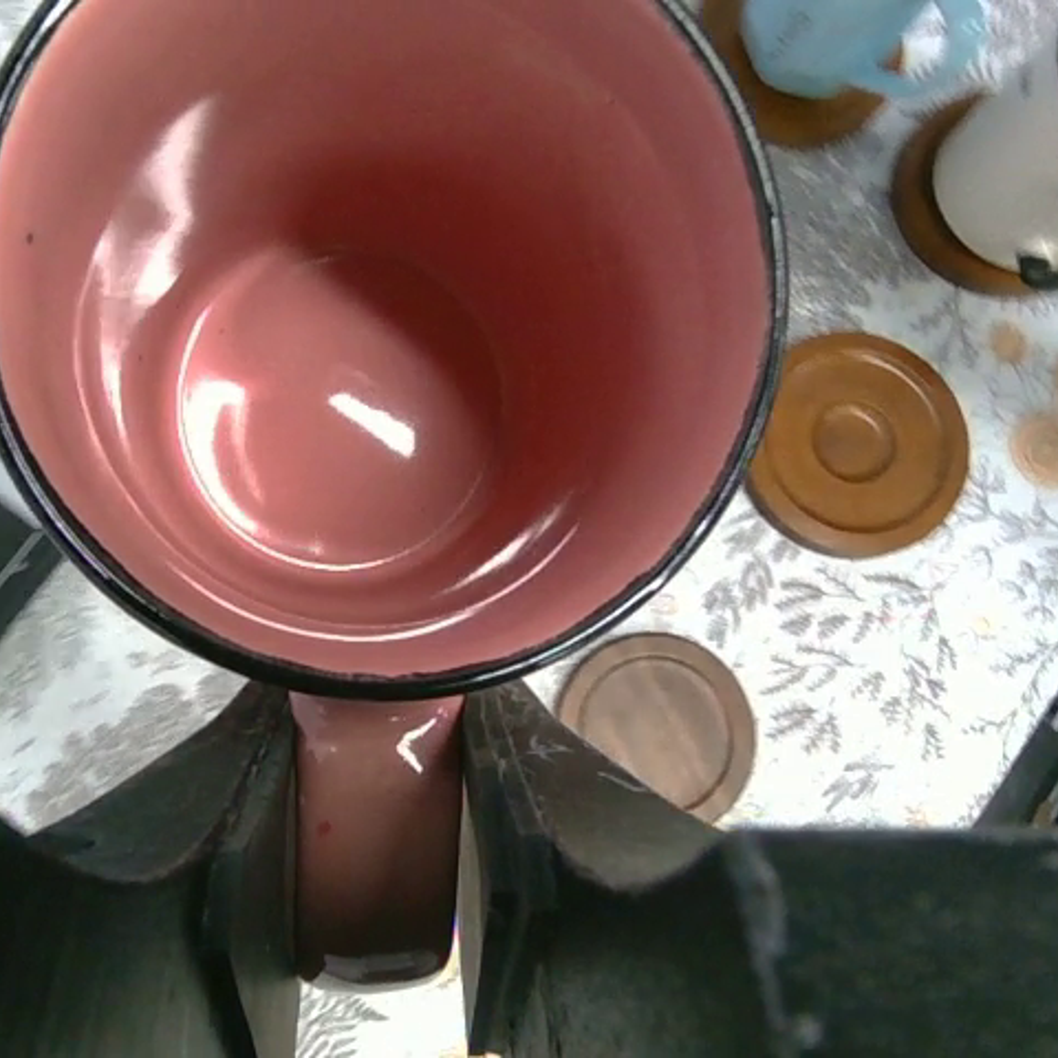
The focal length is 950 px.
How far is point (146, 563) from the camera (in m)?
0.098
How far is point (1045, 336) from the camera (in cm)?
46.7
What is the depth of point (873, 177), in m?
0.480
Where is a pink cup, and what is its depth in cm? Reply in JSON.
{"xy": [373, 274], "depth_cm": 13.8}
